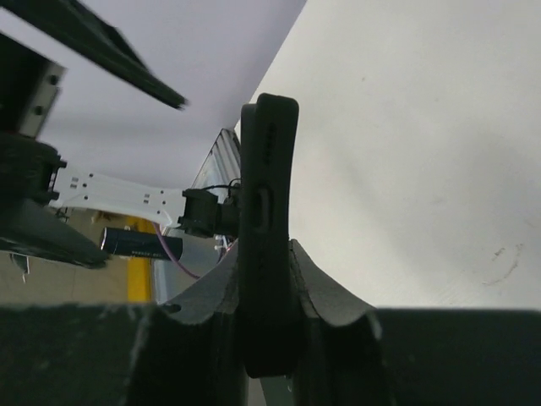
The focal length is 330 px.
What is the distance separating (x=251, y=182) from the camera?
0.08m

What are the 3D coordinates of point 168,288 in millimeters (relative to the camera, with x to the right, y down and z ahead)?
(-297, 238, 946)

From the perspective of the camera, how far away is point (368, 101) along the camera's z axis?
0.46 m

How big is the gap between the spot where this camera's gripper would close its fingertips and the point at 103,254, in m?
0.09

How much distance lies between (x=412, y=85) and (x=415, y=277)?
23.6 centimetres

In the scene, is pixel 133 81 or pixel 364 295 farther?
pixel 364 295

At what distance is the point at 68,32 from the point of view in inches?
5.70

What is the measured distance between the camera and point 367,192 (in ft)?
1.42

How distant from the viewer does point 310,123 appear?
0.56m

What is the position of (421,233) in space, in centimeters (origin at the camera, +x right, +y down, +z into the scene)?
(16.4, 3.1, 35.9)

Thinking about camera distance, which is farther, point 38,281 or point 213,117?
point 38,281

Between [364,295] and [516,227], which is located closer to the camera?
[516,227]

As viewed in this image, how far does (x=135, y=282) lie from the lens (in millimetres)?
2655

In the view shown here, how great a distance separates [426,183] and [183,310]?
0.36 meters

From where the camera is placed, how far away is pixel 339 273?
44.0 cm

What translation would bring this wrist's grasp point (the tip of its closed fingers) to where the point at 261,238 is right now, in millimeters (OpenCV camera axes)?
(-1, -10, -71)

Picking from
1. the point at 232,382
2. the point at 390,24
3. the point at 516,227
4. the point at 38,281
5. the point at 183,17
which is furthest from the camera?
the point at 38,281

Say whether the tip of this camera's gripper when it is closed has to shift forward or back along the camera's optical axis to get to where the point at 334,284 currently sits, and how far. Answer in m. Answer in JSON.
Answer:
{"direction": "back", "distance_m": 0.059}

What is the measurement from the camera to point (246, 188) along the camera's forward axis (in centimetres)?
8.2

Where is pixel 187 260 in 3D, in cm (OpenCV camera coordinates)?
(-22.5, 14.5, 87.4)

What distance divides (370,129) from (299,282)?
1.315 feet

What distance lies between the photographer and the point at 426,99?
15.31 inches

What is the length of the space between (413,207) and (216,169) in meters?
0.56

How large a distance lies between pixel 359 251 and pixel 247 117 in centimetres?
36.3

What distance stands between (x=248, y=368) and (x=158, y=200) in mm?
557

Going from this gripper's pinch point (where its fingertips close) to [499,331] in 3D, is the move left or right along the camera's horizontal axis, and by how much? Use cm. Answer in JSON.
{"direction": "right", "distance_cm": 2.4}

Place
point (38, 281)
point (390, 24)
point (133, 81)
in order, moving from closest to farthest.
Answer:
point (133, 81) < point (390, 24) < point (38, 281)
